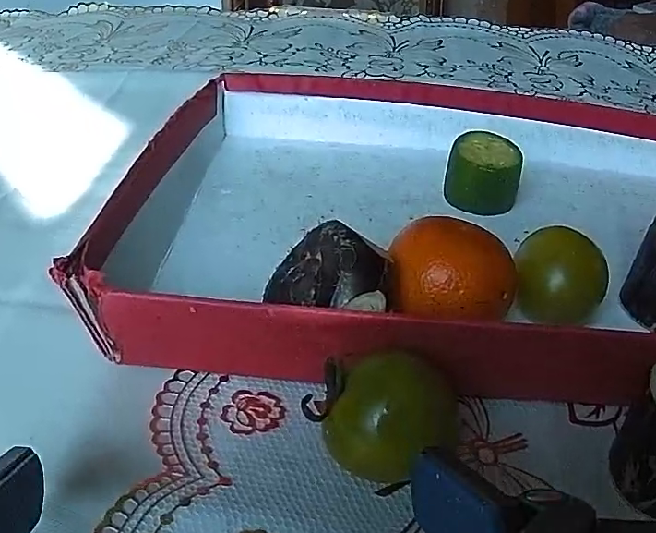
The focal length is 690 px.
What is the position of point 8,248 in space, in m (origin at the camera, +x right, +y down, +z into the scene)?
(-0.127, -0.008, 0.256)

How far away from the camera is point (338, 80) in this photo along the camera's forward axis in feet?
1.11

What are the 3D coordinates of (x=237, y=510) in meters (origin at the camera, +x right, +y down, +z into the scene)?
(-0.021, 0.060, 0.163)

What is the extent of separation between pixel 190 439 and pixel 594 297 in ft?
0.45

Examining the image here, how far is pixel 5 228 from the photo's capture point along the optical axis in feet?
0.88

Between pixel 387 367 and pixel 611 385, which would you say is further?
pixel 611 385

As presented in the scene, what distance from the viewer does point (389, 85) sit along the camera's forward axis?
33.9cm

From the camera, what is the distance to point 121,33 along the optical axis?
0.56 metres

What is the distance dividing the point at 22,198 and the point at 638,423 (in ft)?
0.87

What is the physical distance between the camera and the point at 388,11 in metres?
1.01

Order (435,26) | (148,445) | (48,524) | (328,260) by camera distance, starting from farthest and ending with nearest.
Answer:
1. (435,26)
2. (328,260)
3. (148,445)
4. (48,524)

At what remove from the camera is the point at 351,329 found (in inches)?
7.23

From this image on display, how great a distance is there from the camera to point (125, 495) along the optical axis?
0.534 feet

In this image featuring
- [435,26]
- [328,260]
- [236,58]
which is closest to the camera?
[328,260]

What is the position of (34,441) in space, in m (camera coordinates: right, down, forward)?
(-0.080, 0.048, 0.174)

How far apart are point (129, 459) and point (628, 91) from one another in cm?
47.3

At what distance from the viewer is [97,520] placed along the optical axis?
15.5 centimetres

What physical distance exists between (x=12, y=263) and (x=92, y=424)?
0.10m

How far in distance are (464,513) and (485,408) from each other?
3.38 inches

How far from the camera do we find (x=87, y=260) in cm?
19.7

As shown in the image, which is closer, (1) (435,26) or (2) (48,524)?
(2) (48,524)

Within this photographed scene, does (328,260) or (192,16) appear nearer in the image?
(328,260)

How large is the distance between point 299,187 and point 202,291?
9.0cm
